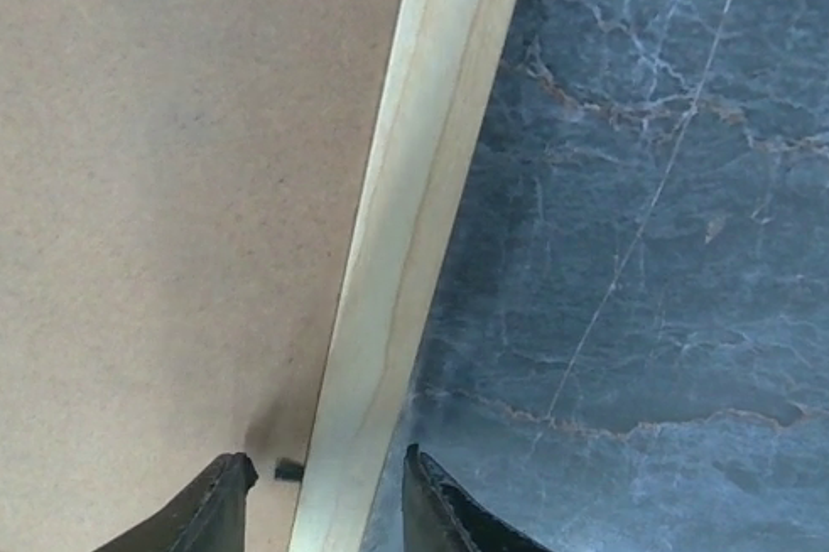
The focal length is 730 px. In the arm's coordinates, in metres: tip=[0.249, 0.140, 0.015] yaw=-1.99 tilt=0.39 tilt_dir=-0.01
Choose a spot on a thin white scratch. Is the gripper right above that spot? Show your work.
Thin white scratch: at (689, 113)
Going straight down, the gripper lands at: (323, 465)
Error right in the image ~ 0.058 m
Error up in the image ~ 0.069 m
Image right, in the arm's axes = (cos(yaw), sin(yaw)) = (cos(-1.99), sin(-1.99)) = (-0.407, -0.913)
Image up, in the arm's axes = (-sin(yaw), cos(yaw)) = (0.913, -0.407)
Move = error right * image right + error up * image up = 0.058 * (-0.407, -0.913) + 0.069 * (0.913, -0.407) = (0.039, -0.081) m
New position = tip + move = (0.249, 0.140) + (0.039, -0.081) = (0.288, 0.059) m
Length of the move = sqrt(0.039**2 + (-0.081)**2) = 0.090 m
Lined up (within 0.02 m)? 0.090 >= 0.02, so no
